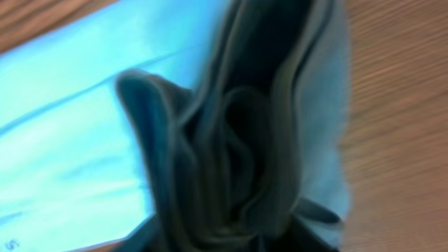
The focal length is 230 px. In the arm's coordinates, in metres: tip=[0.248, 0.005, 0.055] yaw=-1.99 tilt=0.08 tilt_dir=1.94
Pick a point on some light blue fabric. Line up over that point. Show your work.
Light blue fabric: at (75, 199)
Going straight down, the gripper lands at: (227, 132)
Error right in the image: about -0.129 m
Error up in the image: about -0.071 m
Image right, in the arm's axes = (cos(yaw), sin(yaw)) = (cos(-1.99), sin(-1.99)) = (-0.407, -0.913)
Image up, in the arm's axes = (-sin(yaw), cos(yaw)) = (0.913, -0.407)
Move = error right * image right + error up * image up = -0.129 * (-0.407, -0.913) + (-0.071) * (0.913, -0.407) = (-0.012, 0.147) m
New position = tip + move = (0.248, 0.005) + (-0.012, 0.147) = (0.236, 0.152) m
Length of the move = sqrt((-0.012)^2 + 0.147^2) = 0.147 m
Already lined up (within 0.02 m)? 0.147 >= 0.02, so no
